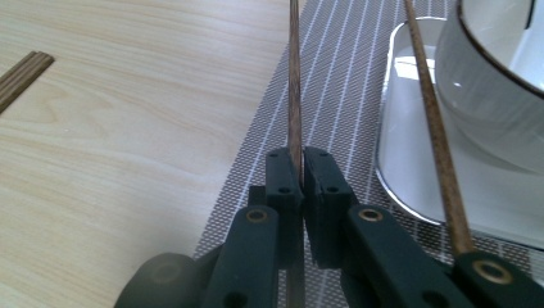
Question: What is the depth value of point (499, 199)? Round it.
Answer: Roughly 14 centimeters.

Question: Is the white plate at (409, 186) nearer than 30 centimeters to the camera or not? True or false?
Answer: True.

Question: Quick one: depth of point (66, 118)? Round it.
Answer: Roughly 19 centimeters.

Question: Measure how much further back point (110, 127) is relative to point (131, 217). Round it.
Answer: Roughly 3 centimeters.

